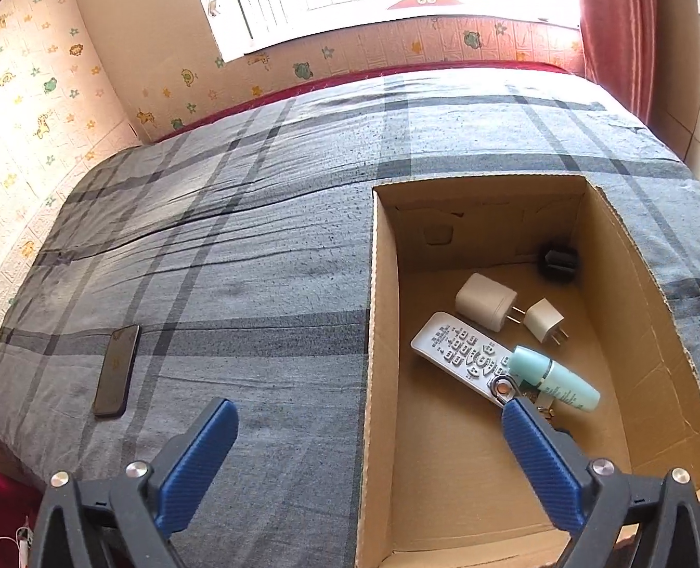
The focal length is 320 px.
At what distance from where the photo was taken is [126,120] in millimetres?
1206

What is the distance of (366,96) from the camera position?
0.735 m

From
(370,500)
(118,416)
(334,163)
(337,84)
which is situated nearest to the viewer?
(370,500)

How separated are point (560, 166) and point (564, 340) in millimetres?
337

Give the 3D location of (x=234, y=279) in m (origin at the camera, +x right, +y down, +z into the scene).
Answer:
(-0.161, -0.007, 0.426)

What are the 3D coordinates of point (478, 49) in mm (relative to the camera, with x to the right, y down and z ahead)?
(493, -960, 953)

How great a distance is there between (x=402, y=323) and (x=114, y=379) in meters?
0.406

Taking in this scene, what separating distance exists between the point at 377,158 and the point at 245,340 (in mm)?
377

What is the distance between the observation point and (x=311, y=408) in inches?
10.89

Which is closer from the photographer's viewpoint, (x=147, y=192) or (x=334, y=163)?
(x=334, y=163)

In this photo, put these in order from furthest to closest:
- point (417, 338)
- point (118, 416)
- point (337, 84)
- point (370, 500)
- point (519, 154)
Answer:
point (337, 84), point (519, 154), point (118, 416), point (417, 338), point (370, 500)

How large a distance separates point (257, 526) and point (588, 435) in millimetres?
295

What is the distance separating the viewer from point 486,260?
328mm

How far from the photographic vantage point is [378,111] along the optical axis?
2.205 ft

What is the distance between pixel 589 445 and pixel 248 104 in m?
1.478

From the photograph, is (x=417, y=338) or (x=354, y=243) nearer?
(x=417, y=338)

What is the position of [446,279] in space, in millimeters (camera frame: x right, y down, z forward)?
(103, -5, 334)

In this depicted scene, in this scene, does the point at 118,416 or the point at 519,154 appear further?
the point at 519,154

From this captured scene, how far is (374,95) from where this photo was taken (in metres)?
0.731

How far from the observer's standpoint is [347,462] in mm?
235

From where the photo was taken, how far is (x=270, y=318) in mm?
363

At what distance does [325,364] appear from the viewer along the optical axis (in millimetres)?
305

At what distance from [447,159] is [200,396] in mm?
496
